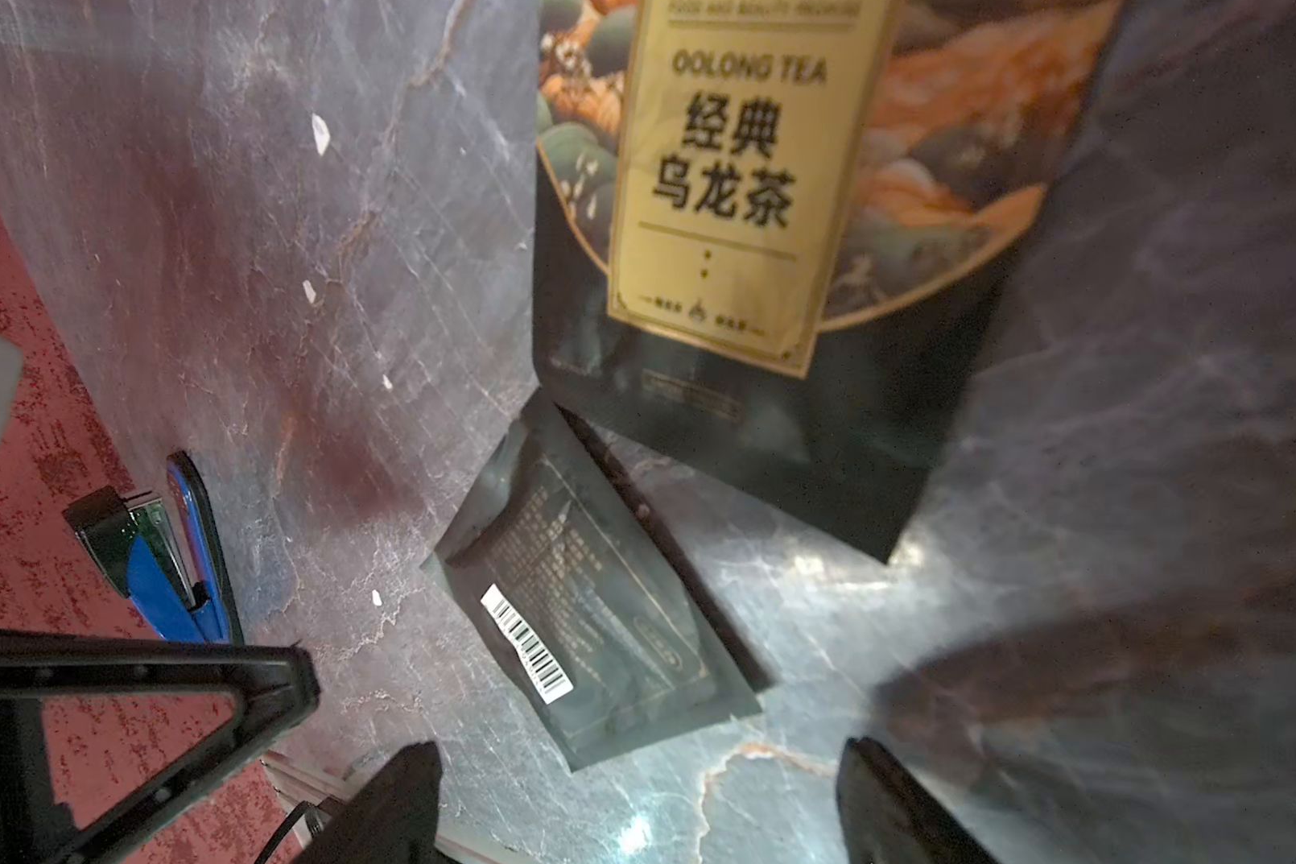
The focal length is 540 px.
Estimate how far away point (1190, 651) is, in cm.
6.9
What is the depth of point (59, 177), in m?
0.314
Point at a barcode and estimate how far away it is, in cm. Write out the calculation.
Pixel: (547, 676)
Edge pixels: (490, 586), (560, 696)
Span in pixels = sqrt((560 - 490)^2 + (696 - 586)^2) = 130 px
True span: about 3.7 cm
Distance = focal length * true span / span in pixels = 540 * 3.7 / 130 = 15.4 cm
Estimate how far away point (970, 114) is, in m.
0.063
